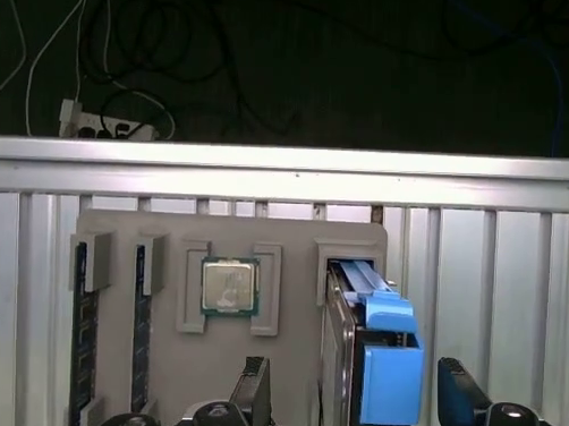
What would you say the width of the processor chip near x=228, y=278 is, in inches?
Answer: 1.4in.
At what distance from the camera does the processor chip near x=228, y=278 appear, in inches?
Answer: 11.3in.
